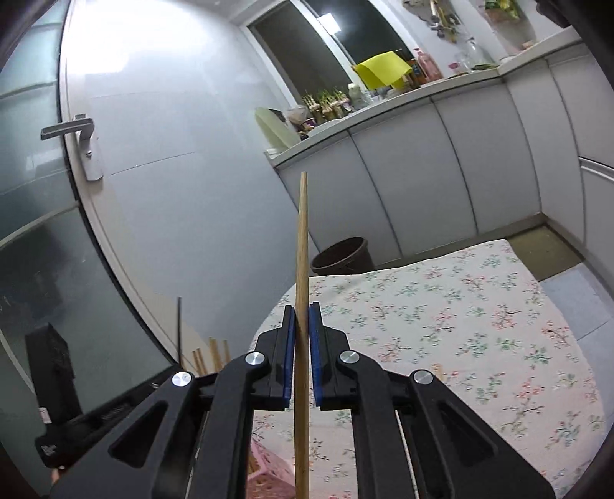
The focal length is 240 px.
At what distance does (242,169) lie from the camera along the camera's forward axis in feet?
2.962

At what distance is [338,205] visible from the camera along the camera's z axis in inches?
42.78

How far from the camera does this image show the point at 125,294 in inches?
12.88

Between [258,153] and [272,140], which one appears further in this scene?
[272,140]

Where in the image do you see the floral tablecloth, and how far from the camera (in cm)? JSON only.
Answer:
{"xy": [460, 326], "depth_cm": 31.1}

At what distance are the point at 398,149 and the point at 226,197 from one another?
2.345 feet

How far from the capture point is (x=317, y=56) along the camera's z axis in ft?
4.216

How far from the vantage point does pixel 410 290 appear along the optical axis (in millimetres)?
467

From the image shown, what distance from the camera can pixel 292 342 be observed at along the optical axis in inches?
3.69

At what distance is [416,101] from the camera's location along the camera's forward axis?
2.415 ft

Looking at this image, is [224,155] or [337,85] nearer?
[224,155]

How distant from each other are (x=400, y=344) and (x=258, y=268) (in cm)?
58.7

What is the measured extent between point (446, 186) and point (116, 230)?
111.5cm

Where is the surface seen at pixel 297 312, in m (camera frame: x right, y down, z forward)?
(-0.002, 0.029, 0.117)

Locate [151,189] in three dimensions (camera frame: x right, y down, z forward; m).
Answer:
(-0.420, -0.181, 0.539)

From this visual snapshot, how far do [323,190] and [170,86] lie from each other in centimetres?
83.3

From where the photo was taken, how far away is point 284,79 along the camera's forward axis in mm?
1450

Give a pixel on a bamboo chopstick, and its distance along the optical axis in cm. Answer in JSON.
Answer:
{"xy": [301, 268], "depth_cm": 13.2}

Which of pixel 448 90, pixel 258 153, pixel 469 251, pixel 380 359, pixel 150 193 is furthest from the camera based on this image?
pixel 258 153
